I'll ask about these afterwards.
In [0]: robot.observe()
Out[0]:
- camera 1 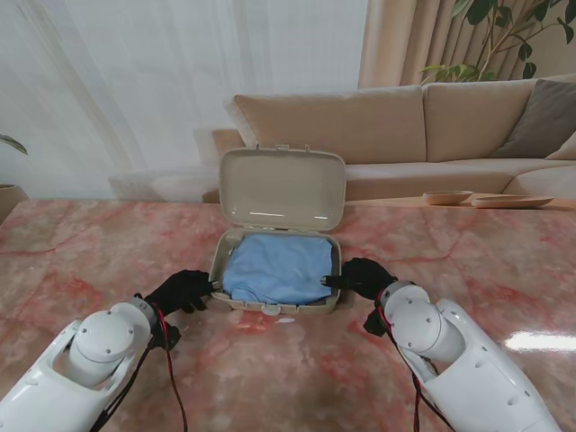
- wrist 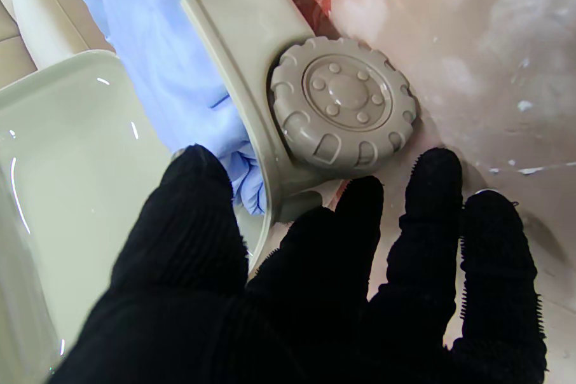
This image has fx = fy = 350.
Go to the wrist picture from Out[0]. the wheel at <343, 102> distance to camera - 12.5 cm.
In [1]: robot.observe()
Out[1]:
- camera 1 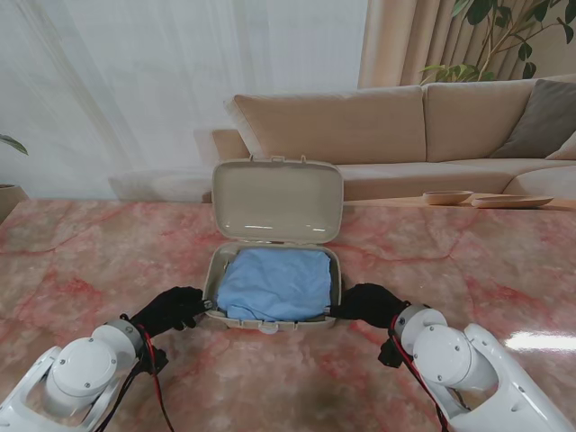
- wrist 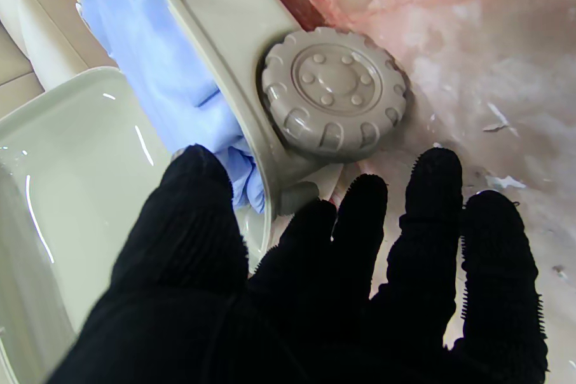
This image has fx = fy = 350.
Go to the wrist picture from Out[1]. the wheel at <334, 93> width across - 5.1 cm.
